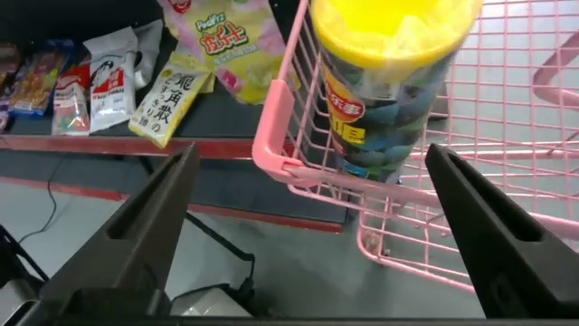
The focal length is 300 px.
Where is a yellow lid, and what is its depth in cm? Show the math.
Pixel: (396, 34)
Edge pixels: (317, 36), (464, 36)
Size in pixels = 464 − 317 = 147 px
True size ≈ 5.7 cm
Distance from the camera = focal length × true size ÷ size in pixels = 300 × 5.7 ÷ 147 = 11.6 cm
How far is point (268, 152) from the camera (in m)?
0.214
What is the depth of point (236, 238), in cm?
102.5
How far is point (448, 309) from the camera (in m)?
0.754
